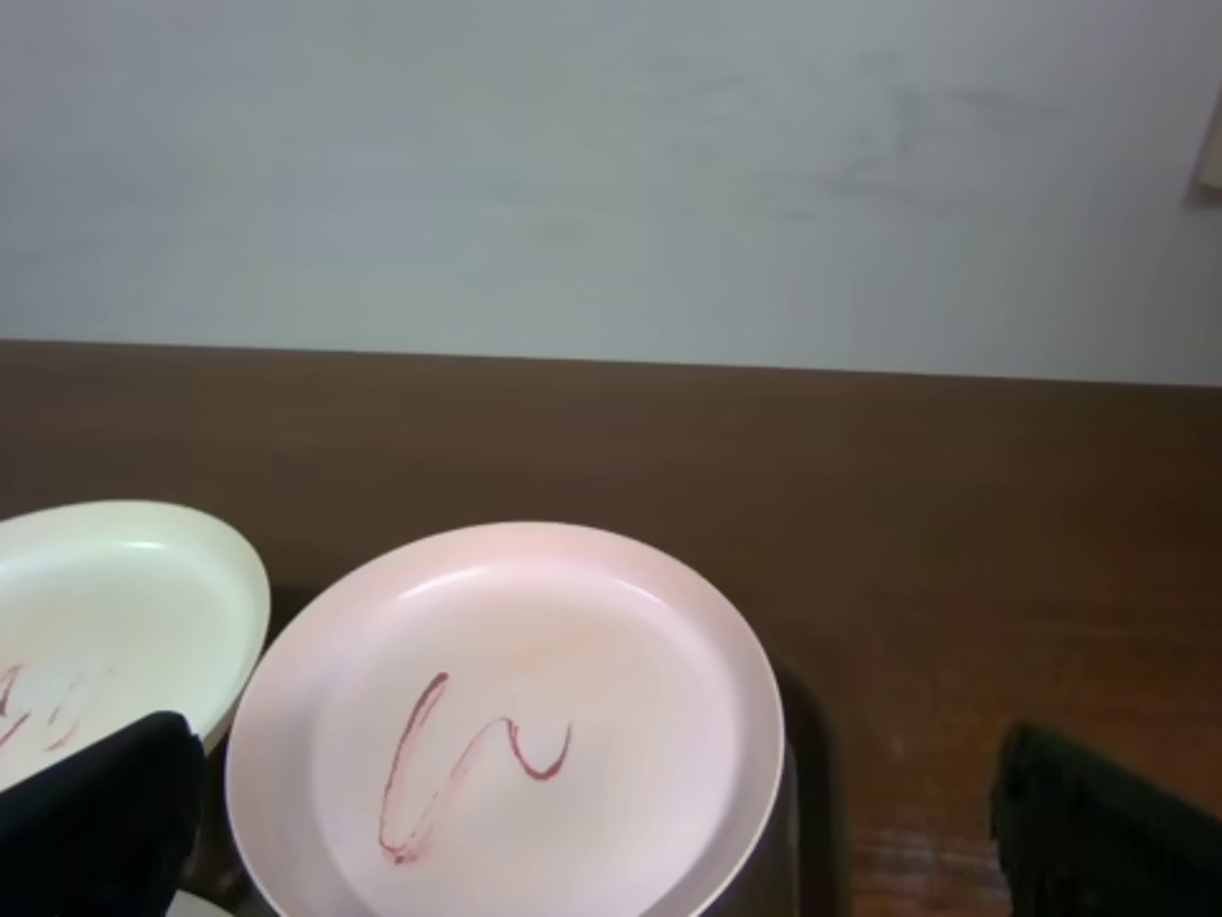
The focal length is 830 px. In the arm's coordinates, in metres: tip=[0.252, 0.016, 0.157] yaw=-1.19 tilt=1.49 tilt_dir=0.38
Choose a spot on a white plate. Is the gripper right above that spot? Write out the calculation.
White plate: at (510, 727)
Where the gripper would land: below the picture
Gap right in the picture ≈ -0.030 m
Gap up in the picture ≈ 0.142 m
Picture right, in the arm's axes = (cos(yaw), sin(yaw)) = (cos(-1.19), sin(-1.19)) = (0.372, -0.928)
Picture up, in the arm's axes = (-sin(yaw), cos(yaw)) = (0.928, 0.372)
Move = gap right * picture right + gap up * picture up = -0.030 * (0.372, -0.928) + 0.142 * (0.928, 0.372) = (0.121, 0.081) m
Goal = tip + move = (0.252, 0.016) + (0.121, 0.081) = (0.373, 0.097) m
Distance to move = sqrt(0.121^2 + 0.081^2) = 0.146 m
Lined up (within 0.02 m)? 0.146 >= 0.02, so no
